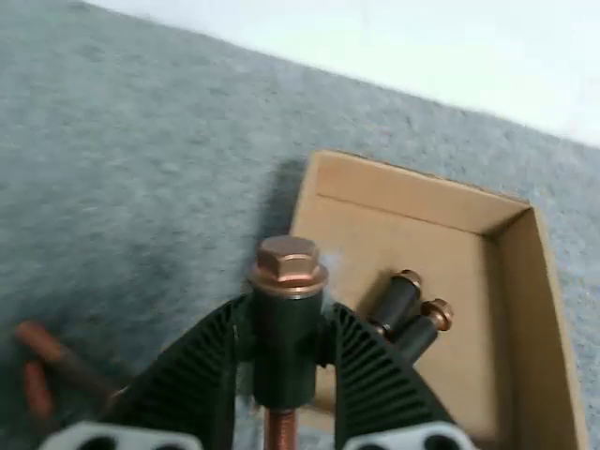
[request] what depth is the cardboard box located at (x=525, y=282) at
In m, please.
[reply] 0.265 m
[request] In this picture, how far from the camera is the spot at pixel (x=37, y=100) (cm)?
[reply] 30.1 cm
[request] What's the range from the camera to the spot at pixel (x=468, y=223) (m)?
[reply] 0.301 m
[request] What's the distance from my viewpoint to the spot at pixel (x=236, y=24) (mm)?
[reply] 379 mm
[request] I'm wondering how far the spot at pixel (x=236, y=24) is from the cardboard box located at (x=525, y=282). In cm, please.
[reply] 31.5 cm
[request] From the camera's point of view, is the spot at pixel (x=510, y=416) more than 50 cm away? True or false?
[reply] false
